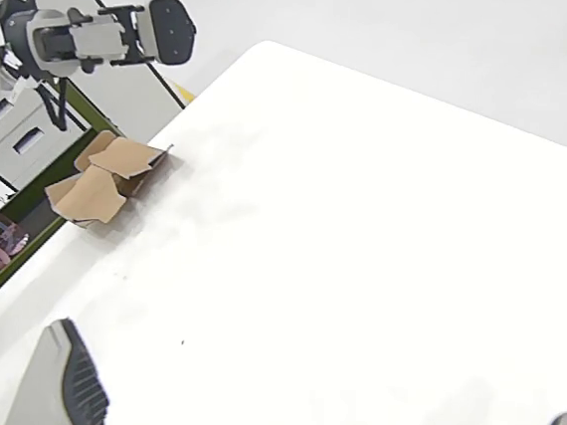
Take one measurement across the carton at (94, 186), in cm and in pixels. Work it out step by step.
Real size ≈ 13.0 cm
Edges: (65, 217), (137, 143)
Size in the image = sqrt((137 - 65)^2 + (217 - 143)^2) = 103 px
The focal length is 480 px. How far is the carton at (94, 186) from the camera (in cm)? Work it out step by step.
Depth = focal length * real size / size in the image = 480 * 13.0 / 103 = 60.6 cm
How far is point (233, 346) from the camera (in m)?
0.396
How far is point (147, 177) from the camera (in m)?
0.611
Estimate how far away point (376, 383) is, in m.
0.321
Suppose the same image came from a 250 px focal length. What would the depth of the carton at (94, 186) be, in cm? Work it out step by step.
Depth = focal length * real size / size in the image = 250 * 13.0 / 103 = 31.6 cm
